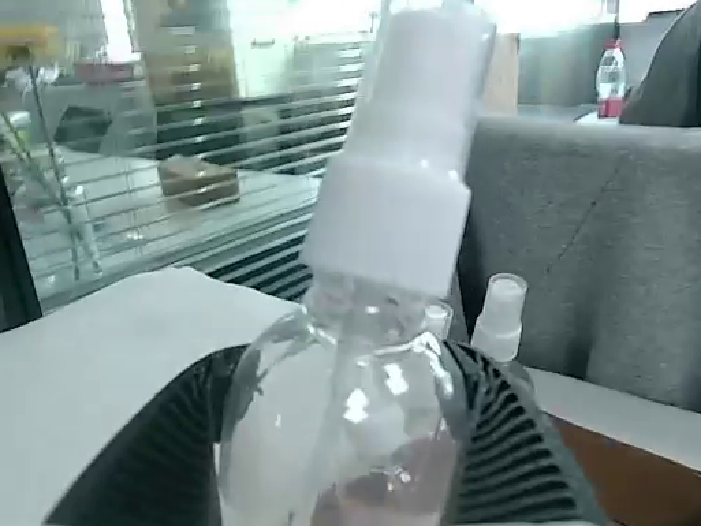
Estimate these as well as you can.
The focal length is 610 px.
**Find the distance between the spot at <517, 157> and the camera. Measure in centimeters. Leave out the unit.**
48.5

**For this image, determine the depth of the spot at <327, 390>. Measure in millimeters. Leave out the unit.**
102

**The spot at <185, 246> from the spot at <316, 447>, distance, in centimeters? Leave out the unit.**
84.9

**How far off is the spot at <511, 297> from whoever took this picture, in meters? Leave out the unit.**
0.297

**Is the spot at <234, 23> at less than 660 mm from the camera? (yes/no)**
no

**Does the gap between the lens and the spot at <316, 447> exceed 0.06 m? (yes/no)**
yes

